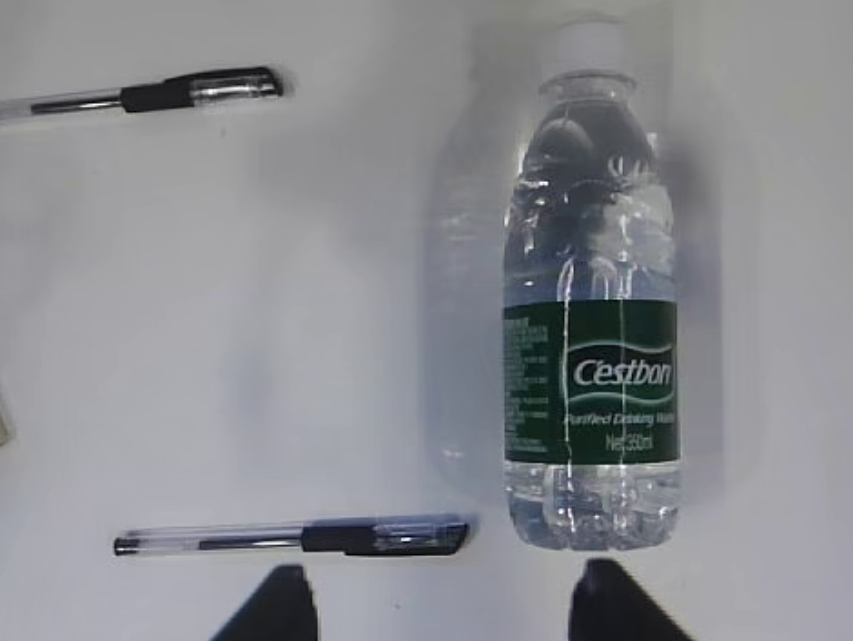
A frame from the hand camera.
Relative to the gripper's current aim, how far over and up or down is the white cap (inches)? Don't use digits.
Right two inches / up two inches
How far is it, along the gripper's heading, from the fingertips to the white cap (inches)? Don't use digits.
Nine inches
